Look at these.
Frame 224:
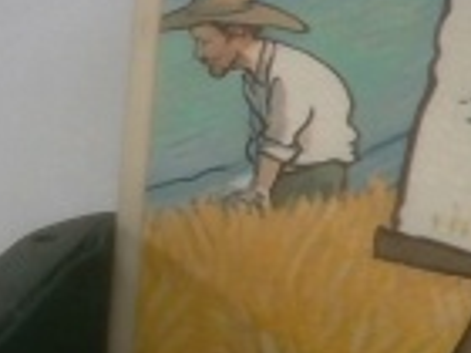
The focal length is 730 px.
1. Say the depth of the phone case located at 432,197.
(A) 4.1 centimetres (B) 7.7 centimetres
B
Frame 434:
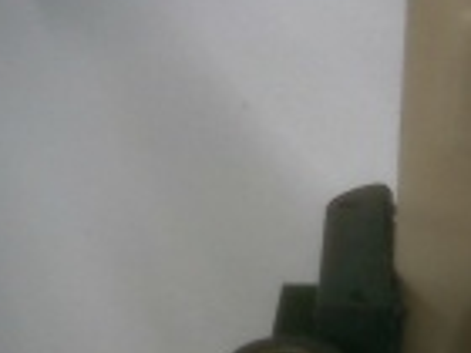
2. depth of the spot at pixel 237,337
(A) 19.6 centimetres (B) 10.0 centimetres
A
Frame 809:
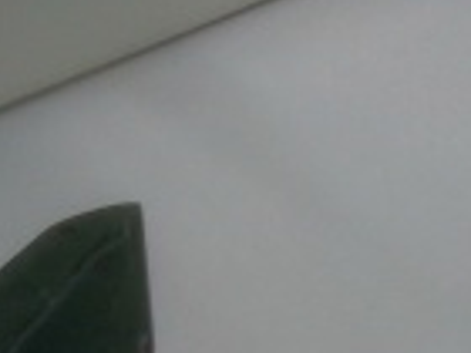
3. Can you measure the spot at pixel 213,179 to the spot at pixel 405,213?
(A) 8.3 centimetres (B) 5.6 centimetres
A
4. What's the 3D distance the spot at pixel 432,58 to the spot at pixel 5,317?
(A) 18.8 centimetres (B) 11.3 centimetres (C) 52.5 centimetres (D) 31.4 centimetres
D
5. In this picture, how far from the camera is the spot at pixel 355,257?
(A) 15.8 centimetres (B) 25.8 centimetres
B
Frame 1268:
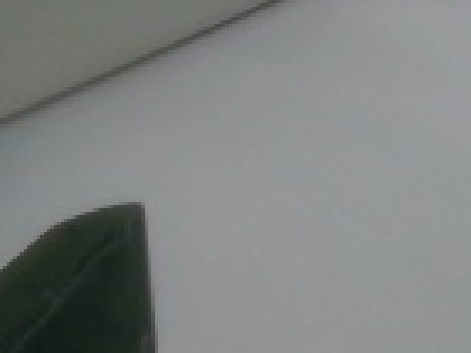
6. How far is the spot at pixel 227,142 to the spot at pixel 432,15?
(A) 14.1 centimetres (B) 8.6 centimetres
A
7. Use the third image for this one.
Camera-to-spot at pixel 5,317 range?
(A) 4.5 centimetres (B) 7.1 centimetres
B
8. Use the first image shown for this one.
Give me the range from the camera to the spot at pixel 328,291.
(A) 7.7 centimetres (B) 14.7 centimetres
A
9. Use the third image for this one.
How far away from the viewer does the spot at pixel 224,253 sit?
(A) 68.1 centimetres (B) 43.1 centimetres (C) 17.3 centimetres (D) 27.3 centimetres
D
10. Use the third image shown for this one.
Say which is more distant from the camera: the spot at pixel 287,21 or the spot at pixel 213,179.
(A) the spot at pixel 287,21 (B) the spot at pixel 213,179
A
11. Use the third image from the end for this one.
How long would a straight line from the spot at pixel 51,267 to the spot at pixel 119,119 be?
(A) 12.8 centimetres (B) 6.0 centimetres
B
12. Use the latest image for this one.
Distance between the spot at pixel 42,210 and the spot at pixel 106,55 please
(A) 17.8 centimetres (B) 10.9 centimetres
B
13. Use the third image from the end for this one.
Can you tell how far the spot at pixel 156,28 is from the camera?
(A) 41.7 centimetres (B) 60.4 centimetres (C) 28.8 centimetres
C
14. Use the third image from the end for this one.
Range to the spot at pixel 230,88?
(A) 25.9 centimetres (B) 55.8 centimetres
A
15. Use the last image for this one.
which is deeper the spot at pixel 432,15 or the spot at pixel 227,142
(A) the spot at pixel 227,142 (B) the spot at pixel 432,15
B
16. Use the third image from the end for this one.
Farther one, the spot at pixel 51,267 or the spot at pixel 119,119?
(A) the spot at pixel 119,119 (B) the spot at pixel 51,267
A
